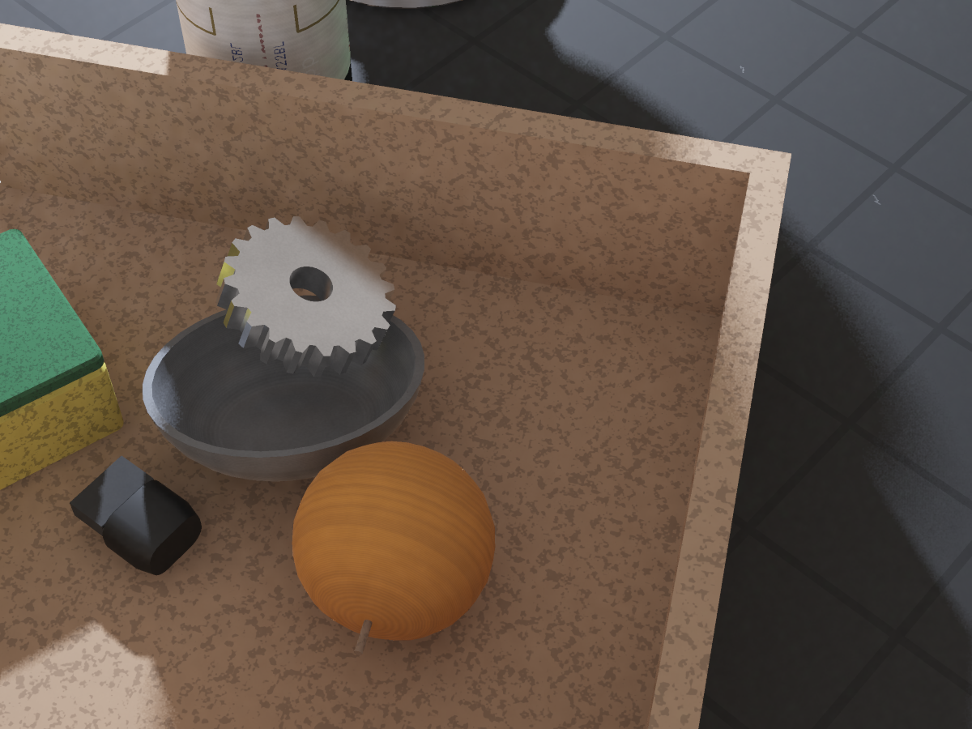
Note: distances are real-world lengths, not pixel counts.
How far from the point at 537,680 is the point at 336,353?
12.1 cm

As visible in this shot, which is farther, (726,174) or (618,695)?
(726,174)

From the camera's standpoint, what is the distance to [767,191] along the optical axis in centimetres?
48.1

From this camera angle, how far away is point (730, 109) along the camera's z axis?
61.3cm

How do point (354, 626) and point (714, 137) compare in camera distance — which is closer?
point (354, 626)

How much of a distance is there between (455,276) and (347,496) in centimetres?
14.7

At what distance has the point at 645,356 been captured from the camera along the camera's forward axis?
53.1 cm

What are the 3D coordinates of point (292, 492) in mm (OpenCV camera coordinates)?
(-63, 42, 496)

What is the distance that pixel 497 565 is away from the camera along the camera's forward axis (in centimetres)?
48.0

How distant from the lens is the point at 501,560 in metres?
0.481

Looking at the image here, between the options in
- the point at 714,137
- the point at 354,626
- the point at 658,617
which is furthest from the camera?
the point at 714,137

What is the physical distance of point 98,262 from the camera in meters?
0.557

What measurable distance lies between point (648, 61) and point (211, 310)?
21.6cm

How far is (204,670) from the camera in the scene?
1.500ft

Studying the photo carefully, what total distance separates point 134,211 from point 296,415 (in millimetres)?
123

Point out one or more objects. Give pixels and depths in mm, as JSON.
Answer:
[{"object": "bowl", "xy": [275, 402], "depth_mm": 512}, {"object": "plug", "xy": [138, 517], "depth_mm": 470}]

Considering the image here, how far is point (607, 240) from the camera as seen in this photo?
526mm

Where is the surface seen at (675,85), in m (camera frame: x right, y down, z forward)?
(0.078, -0.114, 0.622)
